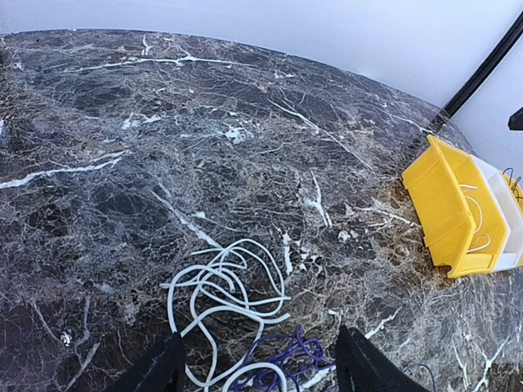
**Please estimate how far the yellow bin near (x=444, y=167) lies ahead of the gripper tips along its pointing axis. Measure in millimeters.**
218 millimeters

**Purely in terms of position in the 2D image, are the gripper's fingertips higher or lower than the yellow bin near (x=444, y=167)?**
Lower

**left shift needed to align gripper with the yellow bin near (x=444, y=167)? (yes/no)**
No

